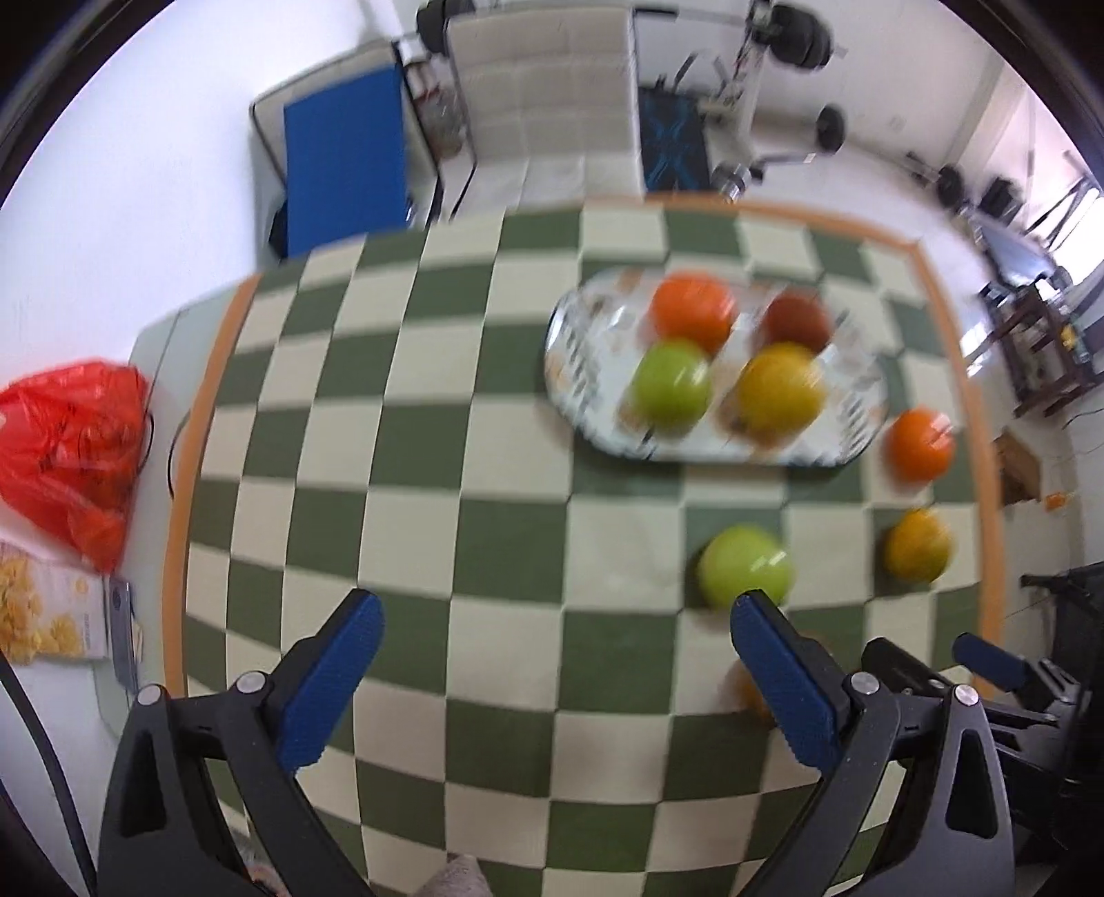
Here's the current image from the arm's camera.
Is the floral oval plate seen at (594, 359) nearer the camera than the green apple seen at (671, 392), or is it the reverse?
The green apple.
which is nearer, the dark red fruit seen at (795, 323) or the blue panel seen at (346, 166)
The dark red fruit.
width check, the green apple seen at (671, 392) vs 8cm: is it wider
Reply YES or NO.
NO.
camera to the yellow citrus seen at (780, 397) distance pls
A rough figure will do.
24cm.
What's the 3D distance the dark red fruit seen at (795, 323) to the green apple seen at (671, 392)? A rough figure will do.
12cm.
